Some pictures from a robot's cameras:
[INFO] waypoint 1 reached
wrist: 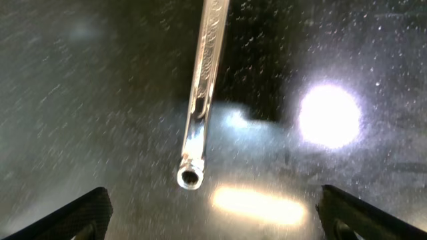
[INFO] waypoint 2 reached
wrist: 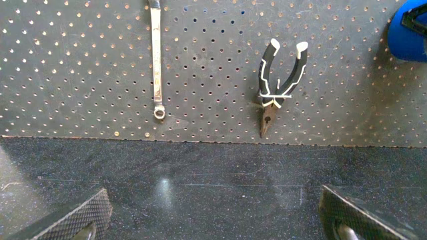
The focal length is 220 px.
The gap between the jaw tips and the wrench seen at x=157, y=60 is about 265 mm.
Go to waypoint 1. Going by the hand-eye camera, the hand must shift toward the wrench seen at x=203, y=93 up.
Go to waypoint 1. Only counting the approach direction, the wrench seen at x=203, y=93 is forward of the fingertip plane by 46 mm.
